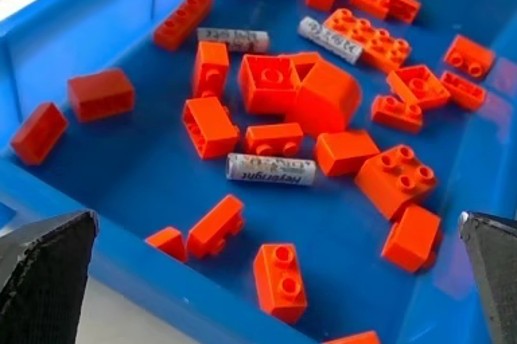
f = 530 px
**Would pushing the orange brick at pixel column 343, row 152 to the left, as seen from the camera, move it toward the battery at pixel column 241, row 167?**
yes

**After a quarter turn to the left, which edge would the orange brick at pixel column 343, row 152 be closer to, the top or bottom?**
top

